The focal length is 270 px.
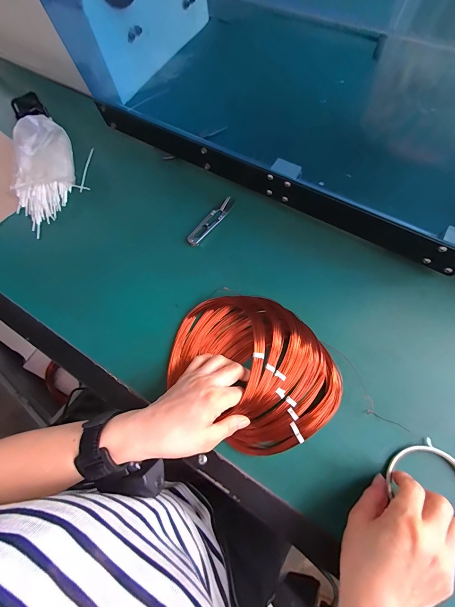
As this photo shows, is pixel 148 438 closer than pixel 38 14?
Yes

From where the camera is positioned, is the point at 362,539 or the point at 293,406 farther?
the point at 293,406

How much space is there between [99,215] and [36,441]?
35.9 centimetres

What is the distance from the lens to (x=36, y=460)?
0.878 ft

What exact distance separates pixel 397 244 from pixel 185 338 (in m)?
0.32

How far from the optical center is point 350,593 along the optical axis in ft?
0.73

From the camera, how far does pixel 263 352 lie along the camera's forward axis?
1.010ft

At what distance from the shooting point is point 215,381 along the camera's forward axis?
288 millimetres

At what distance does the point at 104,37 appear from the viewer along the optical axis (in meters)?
0.46

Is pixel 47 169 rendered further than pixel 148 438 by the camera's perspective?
Yes

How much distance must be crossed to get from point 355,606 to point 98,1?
31.22 inches

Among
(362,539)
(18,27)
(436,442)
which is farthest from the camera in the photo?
(18,27)

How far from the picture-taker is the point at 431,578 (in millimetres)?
215

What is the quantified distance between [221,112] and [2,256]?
18.34 inches

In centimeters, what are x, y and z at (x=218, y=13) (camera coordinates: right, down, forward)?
(-2.0, -64.1, 60.3)

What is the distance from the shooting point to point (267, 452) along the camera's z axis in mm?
308

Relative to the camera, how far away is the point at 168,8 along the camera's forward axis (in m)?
0.52

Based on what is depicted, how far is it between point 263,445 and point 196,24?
0.83m

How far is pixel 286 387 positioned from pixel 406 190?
0.37 metres

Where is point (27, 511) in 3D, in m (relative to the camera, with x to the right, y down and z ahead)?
(-0.150, 0.156, 0.204)

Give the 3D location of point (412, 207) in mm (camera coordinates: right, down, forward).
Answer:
(293, -152, 432)

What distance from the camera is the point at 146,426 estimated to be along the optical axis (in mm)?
259

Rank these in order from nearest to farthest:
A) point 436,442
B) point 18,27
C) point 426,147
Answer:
point 436,442
point 426,147
point 18,27
